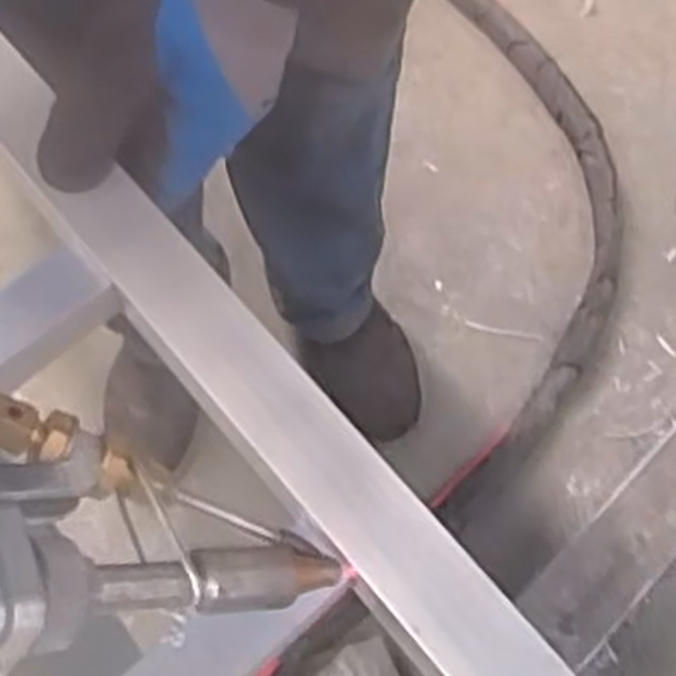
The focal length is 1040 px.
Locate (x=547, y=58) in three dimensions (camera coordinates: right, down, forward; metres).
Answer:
(0.278, -0.369, 1.332)

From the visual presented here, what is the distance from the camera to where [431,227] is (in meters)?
1.251

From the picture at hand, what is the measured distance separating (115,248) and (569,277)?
909mm

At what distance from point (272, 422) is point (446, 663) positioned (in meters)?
0.093

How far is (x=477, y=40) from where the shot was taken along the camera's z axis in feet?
4.376

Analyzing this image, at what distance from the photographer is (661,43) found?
4.564 ft

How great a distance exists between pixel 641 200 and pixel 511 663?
104.2 cm

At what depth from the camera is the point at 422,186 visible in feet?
4.167

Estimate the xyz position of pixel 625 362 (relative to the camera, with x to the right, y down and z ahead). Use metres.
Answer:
(0.331, 0.026, 1.201)

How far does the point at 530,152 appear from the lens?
50.70 inches

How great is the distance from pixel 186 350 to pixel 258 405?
1.29 inches

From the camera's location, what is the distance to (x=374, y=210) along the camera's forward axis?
1043 mm

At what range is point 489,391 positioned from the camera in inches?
45.96

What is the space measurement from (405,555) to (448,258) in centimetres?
91.3

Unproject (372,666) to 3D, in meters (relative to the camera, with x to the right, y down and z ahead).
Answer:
(0.034, 0.301, 1.026)

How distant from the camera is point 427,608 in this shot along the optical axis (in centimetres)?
33.9

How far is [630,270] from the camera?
124.2 centimetres
